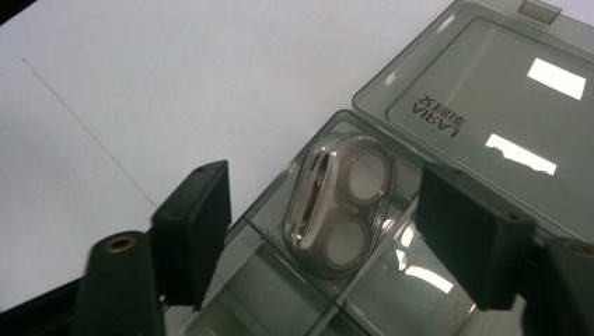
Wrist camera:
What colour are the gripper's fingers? Black
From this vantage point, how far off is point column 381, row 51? 19.4cm
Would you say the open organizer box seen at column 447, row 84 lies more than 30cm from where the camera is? No
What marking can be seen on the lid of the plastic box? The lid has dark printed lettering on it that appears upside down.
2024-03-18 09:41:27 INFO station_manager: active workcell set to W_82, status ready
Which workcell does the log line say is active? W_82
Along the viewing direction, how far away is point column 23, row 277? 16.6cm
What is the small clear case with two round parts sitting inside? A compartment of the open plastic box
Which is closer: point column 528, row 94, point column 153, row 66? Point column 528, row 94
